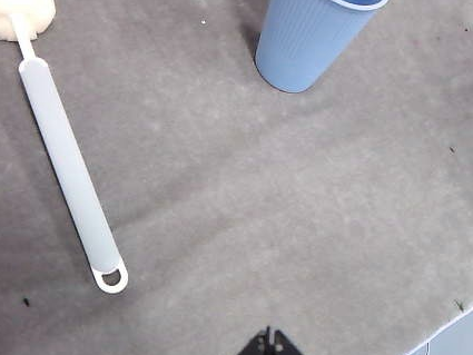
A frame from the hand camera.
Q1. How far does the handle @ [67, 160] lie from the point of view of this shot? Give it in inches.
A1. 12.7 inches

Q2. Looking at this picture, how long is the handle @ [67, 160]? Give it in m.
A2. 0.164 meters

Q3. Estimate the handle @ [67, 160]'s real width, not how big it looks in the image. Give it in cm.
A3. 1.8 centimeters

